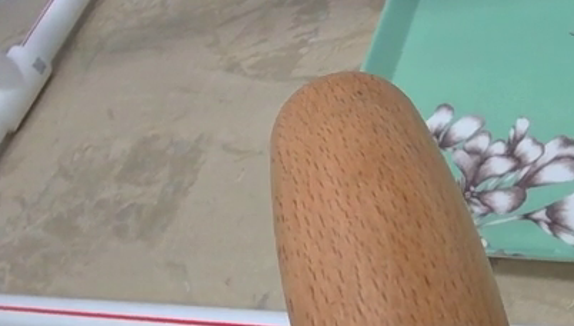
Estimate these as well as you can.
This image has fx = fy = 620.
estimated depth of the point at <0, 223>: 48 cm
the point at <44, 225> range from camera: 45 cm
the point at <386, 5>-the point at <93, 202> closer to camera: the point at <386, 5>
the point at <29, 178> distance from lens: 49 cm
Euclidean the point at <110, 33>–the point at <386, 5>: 28 cm
